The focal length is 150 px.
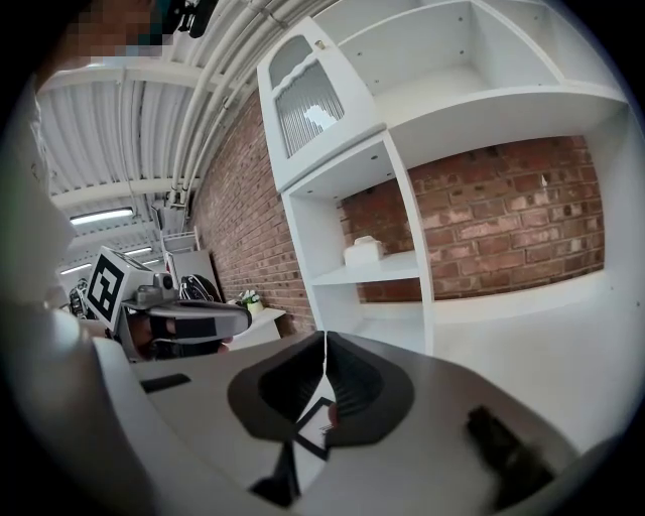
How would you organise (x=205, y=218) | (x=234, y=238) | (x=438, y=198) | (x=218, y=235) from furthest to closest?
(x=205, y=218) → (x=218, y=235) → (x=234, y=238) → (x=438, y=198)

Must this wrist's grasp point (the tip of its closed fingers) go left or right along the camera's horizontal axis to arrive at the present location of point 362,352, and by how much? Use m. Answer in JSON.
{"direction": "right", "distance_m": 0.027}

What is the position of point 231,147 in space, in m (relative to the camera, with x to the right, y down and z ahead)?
(-0.919, -1.058, 1.147)

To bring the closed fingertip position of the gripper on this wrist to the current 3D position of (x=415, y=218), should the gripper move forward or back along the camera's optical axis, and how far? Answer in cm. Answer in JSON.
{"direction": "forward", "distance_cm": 11.4}

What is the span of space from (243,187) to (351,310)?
121.7 cm

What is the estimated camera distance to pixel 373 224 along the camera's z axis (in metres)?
0.574

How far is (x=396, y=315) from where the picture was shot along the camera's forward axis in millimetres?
503

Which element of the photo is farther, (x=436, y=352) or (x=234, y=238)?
(x=234, y=238)

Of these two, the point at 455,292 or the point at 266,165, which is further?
the point at 266,165

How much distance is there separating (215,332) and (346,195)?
1.656 feet

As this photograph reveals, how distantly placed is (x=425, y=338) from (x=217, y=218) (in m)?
2.096

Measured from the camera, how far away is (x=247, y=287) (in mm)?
1363

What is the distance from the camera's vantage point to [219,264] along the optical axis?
1806 millimetres

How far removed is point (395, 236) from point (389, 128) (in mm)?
390

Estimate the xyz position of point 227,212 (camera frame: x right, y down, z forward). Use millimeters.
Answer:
(-1000, -452, 1351)

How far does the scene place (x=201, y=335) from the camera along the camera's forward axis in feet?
0.370

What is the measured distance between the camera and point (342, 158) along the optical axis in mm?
269

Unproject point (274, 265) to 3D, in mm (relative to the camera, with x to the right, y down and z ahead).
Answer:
(-354, 60, 1013)

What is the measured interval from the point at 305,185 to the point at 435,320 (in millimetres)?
569

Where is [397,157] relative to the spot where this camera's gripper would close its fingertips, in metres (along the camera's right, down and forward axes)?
(0.125, -0.218, 0.107)

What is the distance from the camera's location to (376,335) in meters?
0.455

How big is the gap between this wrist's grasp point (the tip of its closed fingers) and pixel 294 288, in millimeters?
861

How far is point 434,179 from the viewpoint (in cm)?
41.5

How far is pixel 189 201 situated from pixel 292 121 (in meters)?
3.552

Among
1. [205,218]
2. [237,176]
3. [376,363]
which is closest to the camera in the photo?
[376,363]

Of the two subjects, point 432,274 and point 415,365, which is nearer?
point 415,365

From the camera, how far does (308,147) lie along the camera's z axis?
0.292m
